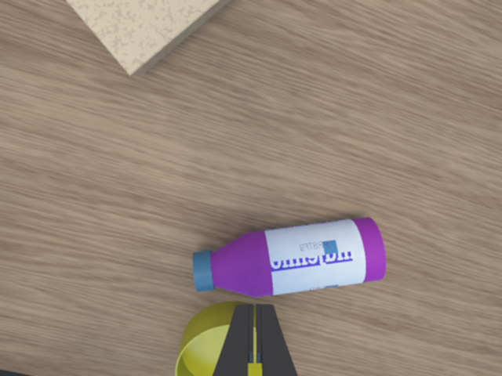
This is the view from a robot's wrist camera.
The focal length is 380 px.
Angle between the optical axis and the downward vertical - 18°
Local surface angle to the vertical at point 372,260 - 81°
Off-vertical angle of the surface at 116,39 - 90°
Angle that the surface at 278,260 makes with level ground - 30°
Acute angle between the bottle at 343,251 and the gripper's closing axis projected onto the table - 6°
